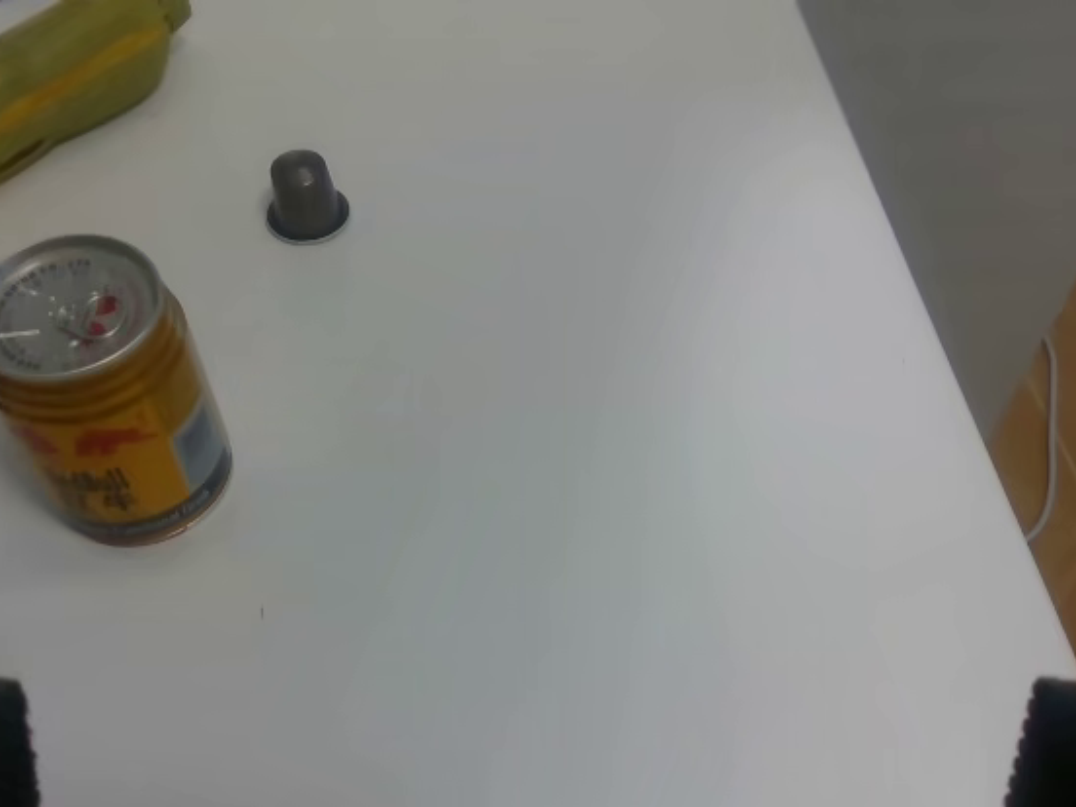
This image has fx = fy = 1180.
The estimated width of the can is 6.2 centimetres.
Comparing the small dark knob and the can, the smaller distance from the camera belongs to the can.
Measured point to point, the can at <92, 375> and the small dark knob at <308, 213> are 17.8 centimetres apart.
The breadth of the small dark knob is about 3.2 centimetres.
